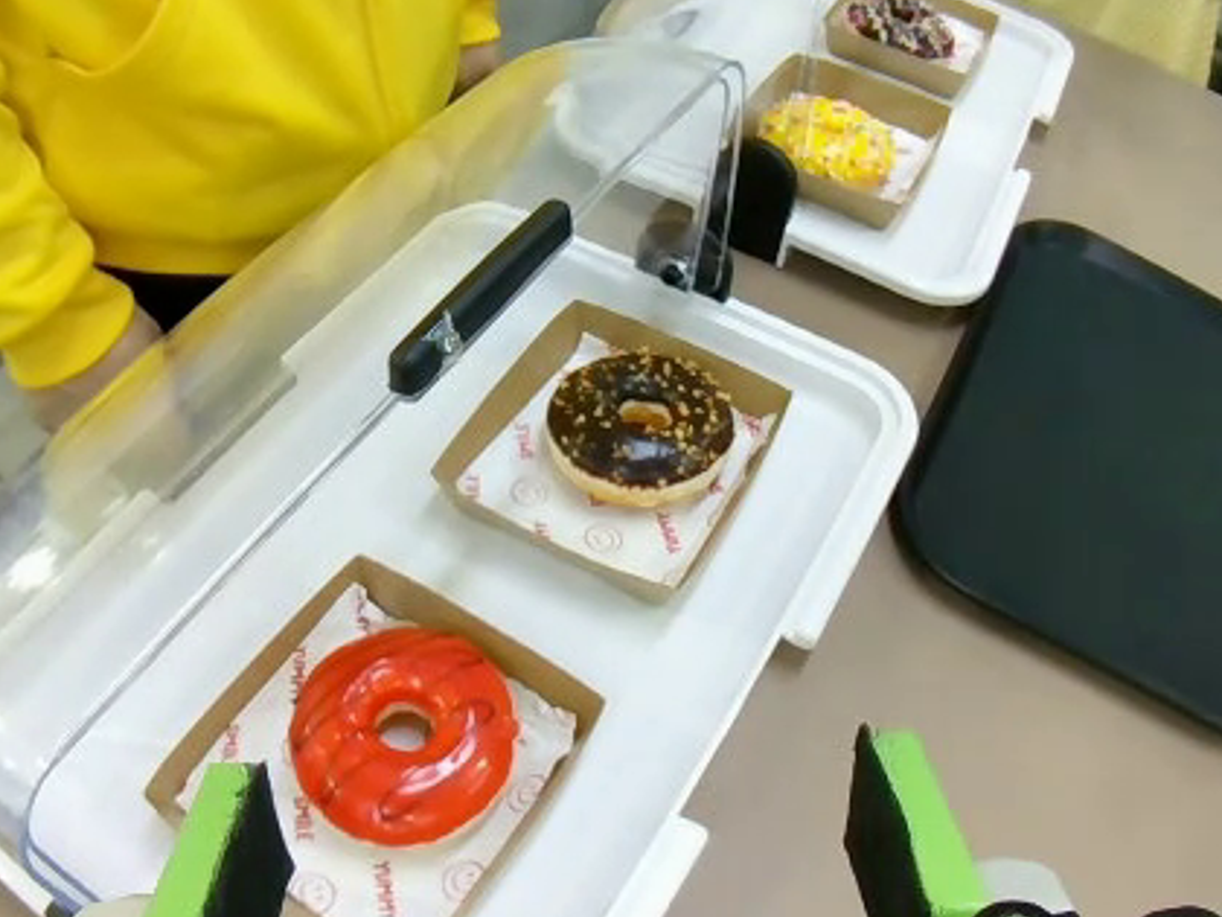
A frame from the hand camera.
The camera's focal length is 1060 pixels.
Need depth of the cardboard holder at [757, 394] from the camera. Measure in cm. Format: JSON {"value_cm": 53.9}
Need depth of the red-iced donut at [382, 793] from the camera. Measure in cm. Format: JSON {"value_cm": 38.4}
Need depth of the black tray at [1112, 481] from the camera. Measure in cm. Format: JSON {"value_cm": 52.8}
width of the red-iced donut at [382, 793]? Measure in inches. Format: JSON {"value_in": 3.5}
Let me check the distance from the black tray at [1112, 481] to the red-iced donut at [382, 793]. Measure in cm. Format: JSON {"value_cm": 43.7}
